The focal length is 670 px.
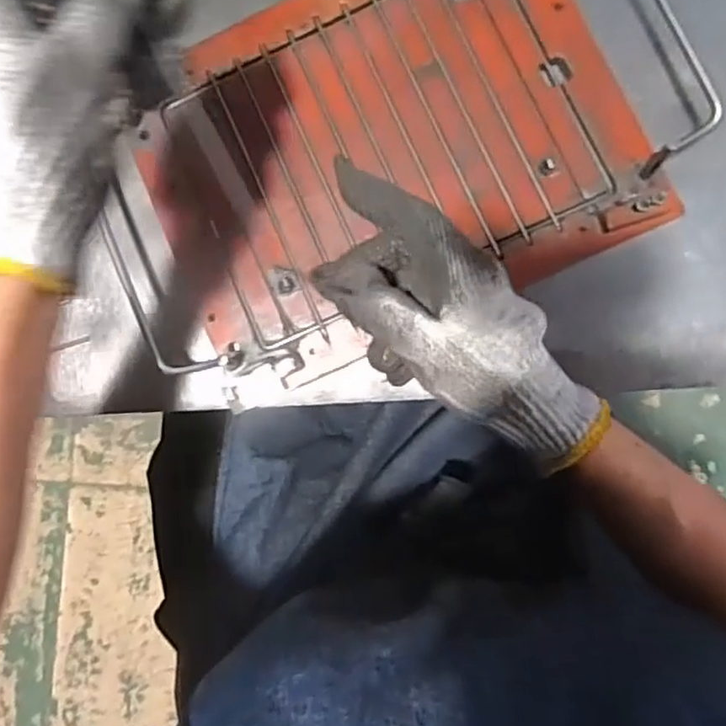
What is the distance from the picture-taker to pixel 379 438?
1.865 ft

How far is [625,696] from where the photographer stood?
9.67 inches

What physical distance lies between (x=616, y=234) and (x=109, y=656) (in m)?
1.103

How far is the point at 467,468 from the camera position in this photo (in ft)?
1.856

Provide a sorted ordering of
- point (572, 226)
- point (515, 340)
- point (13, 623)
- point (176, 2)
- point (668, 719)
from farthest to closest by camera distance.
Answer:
point (13, 623) > point (572, 226) > point (515, 340) > point (176, 2) > point (668, 719)

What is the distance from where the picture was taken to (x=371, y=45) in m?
0.436

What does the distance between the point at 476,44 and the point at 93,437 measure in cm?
98.6

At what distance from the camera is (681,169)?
42.9cm

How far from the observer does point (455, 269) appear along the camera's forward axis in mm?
315

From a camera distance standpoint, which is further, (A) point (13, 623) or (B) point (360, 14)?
(A) point (13, 623)

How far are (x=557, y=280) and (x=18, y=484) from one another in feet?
1.086

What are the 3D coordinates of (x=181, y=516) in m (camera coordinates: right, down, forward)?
(-0.153, 0.127, 0.553)

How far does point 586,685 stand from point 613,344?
23.6cm

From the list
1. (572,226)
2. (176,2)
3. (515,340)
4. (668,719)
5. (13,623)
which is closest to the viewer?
(668,719)

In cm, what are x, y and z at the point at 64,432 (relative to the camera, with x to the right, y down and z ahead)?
(-54.4, 12.4, 117.8)

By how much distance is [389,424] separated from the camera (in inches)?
22.91

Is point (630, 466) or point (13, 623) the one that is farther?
point (13, 623)

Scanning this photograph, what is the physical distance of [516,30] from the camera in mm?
431

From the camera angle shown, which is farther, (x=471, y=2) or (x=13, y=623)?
(x=13, y=623)

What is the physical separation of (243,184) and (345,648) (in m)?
0.295

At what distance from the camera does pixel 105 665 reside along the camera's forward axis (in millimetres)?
1142

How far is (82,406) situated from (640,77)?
0.437m

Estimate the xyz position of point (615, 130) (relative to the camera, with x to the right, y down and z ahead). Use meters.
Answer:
(0.156, -0.146, 0.425)
